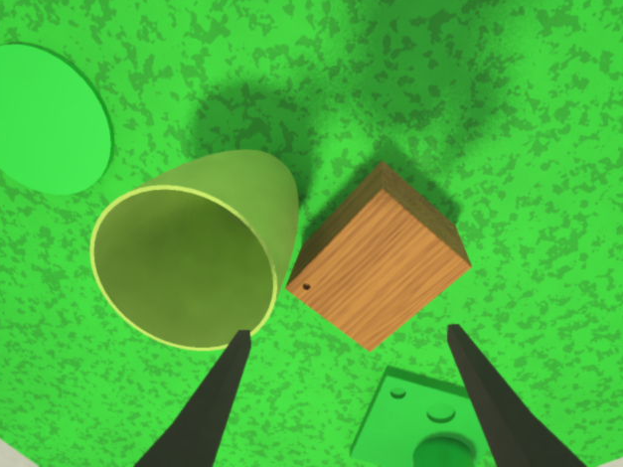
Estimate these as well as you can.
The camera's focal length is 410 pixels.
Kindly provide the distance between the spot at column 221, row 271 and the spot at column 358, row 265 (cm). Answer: About 7.7 cm
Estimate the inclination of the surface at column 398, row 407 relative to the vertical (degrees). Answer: About 90°
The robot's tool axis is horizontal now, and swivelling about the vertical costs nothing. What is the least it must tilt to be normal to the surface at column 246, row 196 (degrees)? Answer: About 1°
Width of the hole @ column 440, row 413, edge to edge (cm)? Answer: About 2.1 cm
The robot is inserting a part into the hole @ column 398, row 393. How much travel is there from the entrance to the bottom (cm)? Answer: About 0.4 cm
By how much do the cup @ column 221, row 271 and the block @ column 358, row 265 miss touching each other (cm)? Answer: About 0.9 cm
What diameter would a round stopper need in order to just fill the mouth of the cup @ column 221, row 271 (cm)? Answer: About 7.2 cm
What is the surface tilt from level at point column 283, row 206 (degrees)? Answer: About 86°
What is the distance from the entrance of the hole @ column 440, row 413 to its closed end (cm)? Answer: About 0.4 cm
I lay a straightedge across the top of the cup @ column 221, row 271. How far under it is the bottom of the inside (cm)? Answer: About 9.9 cm
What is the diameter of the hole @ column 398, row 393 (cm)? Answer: About 1.2 cm
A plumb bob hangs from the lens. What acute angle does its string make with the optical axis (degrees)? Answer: About 27°
